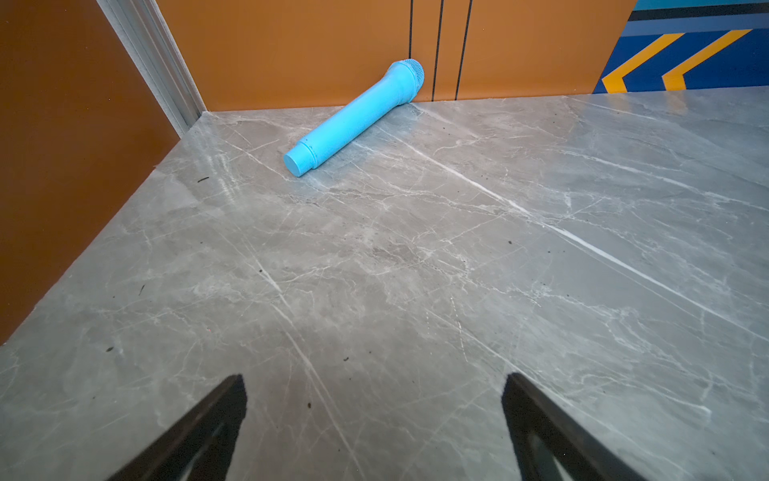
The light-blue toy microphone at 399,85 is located 34.0 cm from the end effector's fingertips.
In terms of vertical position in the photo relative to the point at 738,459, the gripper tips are further up.
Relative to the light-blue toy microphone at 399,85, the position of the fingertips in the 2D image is lower.
